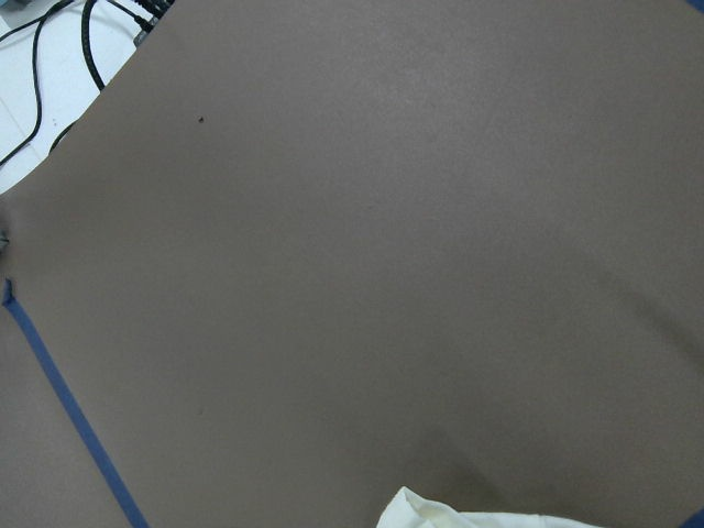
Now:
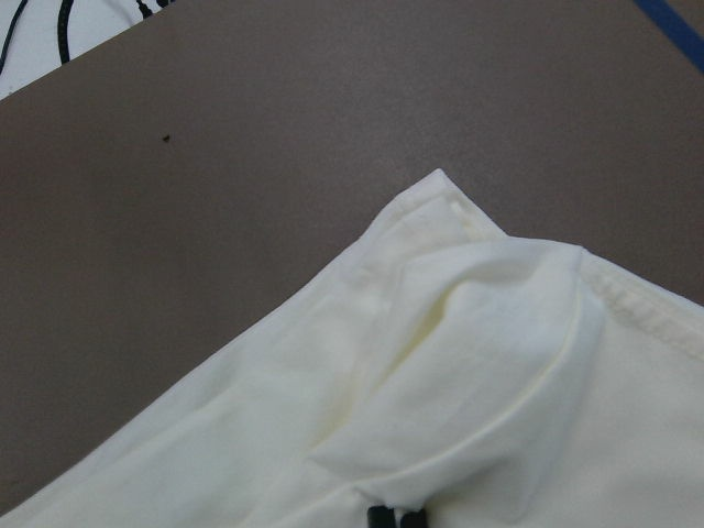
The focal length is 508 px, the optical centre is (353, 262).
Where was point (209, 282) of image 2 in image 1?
[267, 212]
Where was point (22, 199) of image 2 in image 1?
[115, 197]
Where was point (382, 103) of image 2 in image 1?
[350, 38]
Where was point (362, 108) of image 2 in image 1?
[336, 47]
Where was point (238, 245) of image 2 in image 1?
[278, 180]
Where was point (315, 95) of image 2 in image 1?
[298, 48]
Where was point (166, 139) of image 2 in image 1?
[201, 120]
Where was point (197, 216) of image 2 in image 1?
[242, 168]
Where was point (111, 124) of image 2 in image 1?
[156, 122]
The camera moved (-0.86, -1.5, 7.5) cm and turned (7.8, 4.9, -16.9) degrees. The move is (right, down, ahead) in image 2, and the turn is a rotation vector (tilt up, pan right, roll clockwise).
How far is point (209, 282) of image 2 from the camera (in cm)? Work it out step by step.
Match in image 1: (267, 212)
Lens distortion: small
Without the rotation = (267, 212) rotated by (-7.8, -4.9, 16.9) degrees = (231, 251)
Shift in y = 251 - 282 = -31 px
Pixels from centre = 251 - 262 = -11 px
Depth = (focal length · move down - pixels from centre · move ahead) / shift = (508 · (-1.5) - (-11) · 7.5) / (-31) = (-762 - (-82.5)) / (-31) = -679.5 / (-31) = 21.9 cm
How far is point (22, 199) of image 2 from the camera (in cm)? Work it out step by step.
Match in image 1: (115, 197)
Lens distortion: small
Without the rotation = (115, 197) rotated by (-7.8, -4.9, 16.9) degrees = (85, 190)
Shift in x = 85 - 22 = 63 px
Pixels from centre = 85 - 353 = -268 px
Depth = (focal length · move right - pixels from centre · move ahead) / shift = (508 · (-0.86) - (-268) · 7.5) / 63 = (-436.88 - (-2010)) / 63 = 1573.12 / 63 = 25.0 cm
